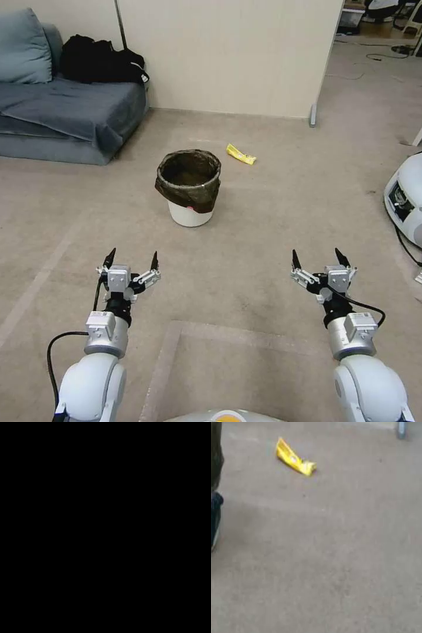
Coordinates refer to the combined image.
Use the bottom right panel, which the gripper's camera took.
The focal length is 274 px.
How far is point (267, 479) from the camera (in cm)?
96.5
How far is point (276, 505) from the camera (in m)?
0.84
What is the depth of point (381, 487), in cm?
99.2
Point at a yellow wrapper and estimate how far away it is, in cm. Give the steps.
Location: (294, 459)
Opposite edges: (276, 445), (312, 473)
Size in the image = sqrt((312 - 276)^2 + (473 - 445)^2) = 46 px
Physical size: about 18.1 cm
Depth = focal length * physical size / size in the image = 274 * 18.1 / 46 = 107.8 cm
